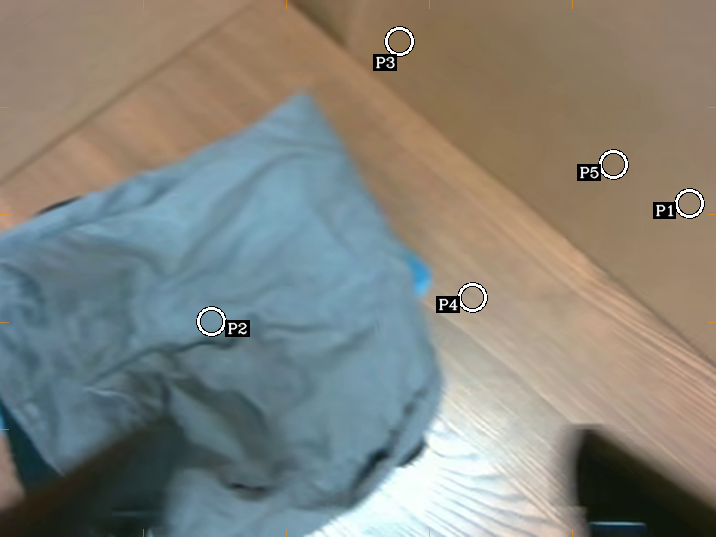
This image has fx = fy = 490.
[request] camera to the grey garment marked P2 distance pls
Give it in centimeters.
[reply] 32.7 cm
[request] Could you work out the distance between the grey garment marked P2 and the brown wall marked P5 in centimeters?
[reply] 37.3 cm
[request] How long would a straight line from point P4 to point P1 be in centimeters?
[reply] 21.5 cm
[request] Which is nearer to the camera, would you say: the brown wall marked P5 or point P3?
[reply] The brown wall marked P5
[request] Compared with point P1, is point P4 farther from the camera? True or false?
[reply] True
